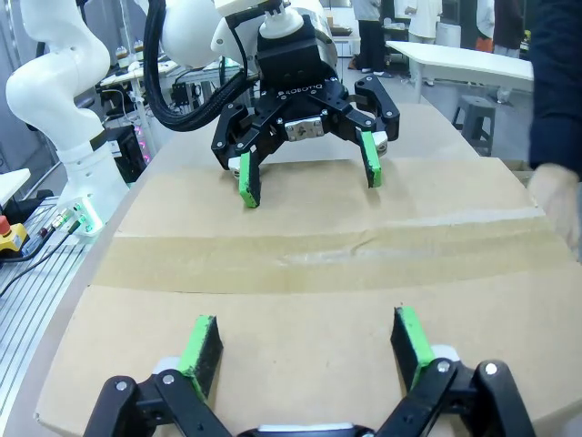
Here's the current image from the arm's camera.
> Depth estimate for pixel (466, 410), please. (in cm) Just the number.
8.7
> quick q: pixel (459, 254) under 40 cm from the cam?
yes
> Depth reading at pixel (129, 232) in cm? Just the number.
21.5
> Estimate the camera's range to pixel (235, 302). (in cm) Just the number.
16.7
